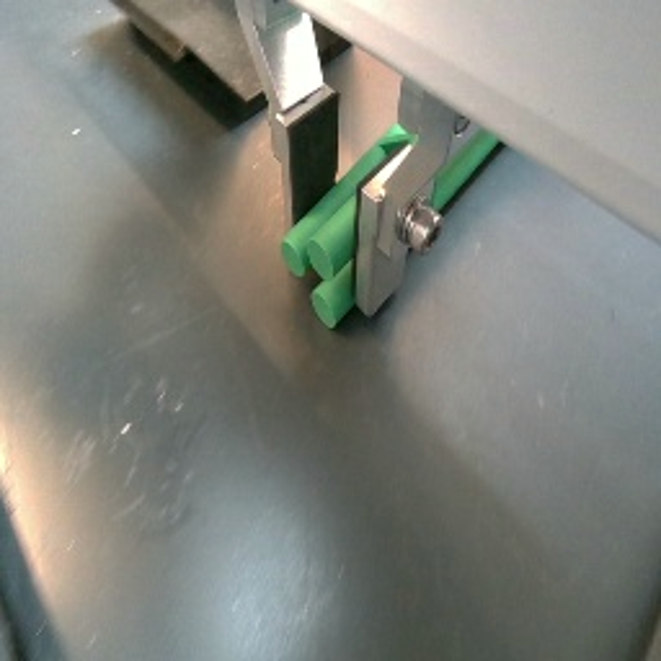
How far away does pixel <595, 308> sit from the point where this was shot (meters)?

I'd say 0.146 meters.

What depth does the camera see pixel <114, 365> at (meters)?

The camera is 0.140 meters from pixel <114, 365>.

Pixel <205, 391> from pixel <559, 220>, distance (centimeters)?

15.0 centimeters

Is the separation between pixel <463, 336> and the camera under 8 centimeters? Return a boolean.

false

